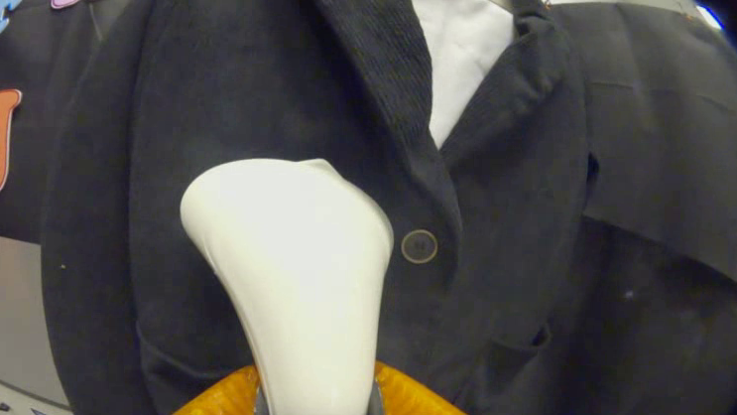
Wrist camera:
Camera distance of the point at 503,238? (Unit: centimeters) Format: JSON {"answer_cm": 19.7}
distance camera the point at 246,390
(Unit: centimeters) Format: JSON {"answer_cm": 9.5}
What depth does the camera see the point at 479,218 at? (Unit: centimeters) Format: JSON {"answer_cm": 19.2}
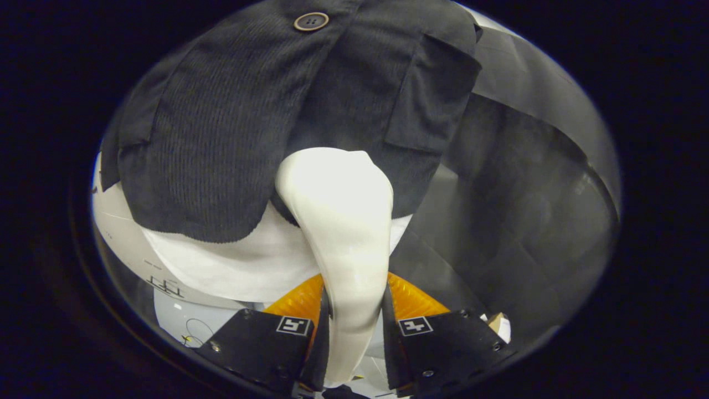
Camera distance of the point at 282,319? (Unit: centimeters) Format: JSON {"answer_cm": 6.2}
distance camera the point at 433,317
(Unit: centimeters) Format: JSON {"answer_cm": 6.6}
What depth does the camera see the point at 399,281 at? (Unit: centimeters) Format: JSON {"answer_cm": 11.9}
